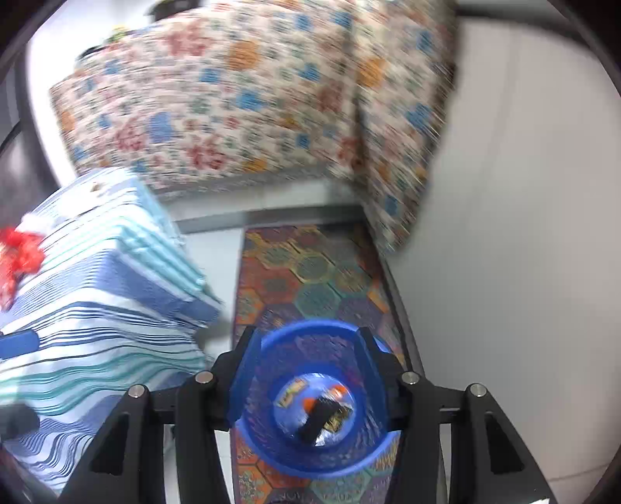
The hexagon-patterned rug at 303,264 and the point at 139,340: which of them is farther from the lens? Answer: hexagon-patterned rug at 303,264
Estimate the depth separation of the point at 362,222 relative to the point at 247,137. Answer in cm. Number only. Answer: 36.2
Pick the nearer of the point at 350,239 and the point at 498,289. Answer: point at 498,289
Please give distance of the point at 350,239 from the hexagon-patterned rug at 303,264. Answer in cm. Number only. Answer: 21.6
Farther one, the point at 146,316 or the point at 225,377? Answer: point at 146,316
